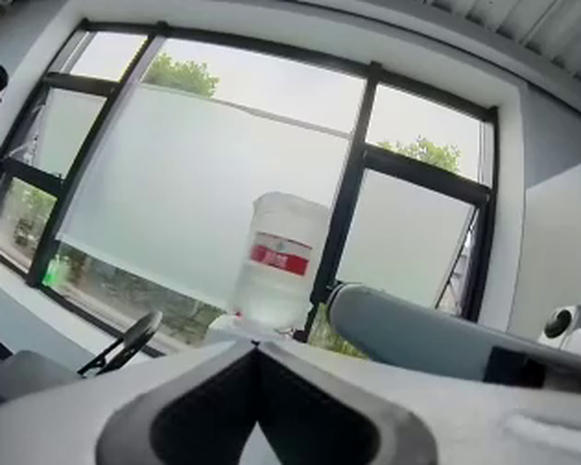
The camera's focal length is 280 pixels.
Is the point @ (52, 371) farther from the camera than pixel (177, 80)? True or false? false
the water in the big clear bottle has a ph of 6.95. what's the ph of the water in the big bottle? the water in the bottle has a ph of 6.95.
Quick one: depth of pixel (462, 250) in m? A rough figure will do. 1.6 meters
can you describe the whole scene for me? it's a tilted, wide-angle view of a room with big dark-framed windows, mostly covered by a frosted layer, with trees showing outside. a large clear water bottle with a red and white label sits upside down in front of the glass, and a long grey rounded object sticks in from the right. the dark jaws of a gripper are at the bottom edge.
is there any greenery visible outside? yes, there are green trees outside the windows.
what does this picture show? a gripper's view of a room with a big water bottle in front of large dark-framed windows.
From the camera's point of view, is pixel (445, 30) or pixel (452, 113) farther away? pixel (452, 113)
